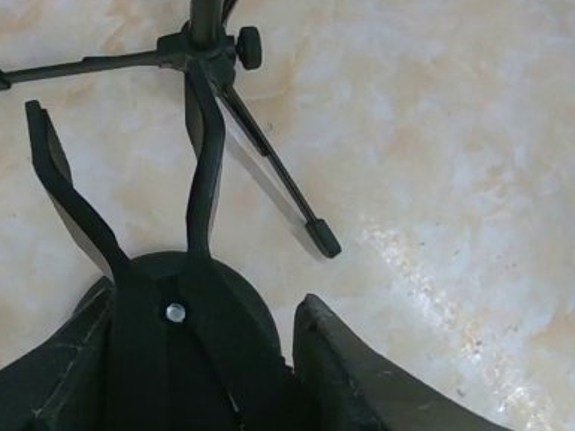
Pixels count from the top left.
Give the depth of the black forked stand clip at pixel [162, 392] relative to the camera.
10.8cm.
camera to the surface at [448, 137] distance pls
37.6cm.
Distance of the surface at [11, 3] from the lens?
34.7cm.
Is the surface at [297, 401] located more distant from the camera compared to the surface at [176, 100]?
No.
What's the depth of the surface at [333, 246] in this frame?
33.9cm.
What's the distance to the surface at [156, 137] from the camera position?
34.7cm.
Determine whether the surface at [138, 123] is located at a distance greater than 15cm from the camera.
Yes.
